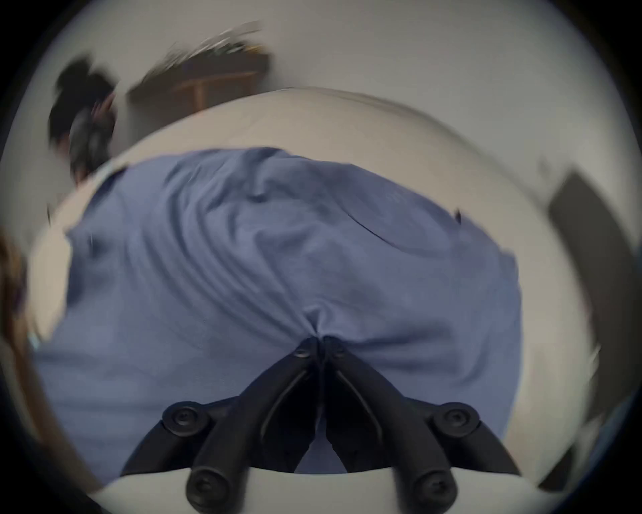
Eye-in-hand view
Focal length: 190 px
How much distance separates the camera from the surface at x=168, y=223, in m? The depth is 0.138 m.
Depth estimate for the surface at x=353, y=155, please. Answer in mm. Roughly 241 mm.
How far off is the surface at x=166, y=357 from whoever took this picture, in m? Looks like 0.093 m.
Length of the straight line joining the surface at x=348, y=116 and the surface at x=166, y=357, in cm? Close to 54.8 cm.
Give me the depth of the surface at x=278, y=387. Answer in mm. About 62 mm from the camera.
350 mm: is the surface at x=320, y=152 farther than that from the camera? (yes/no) no
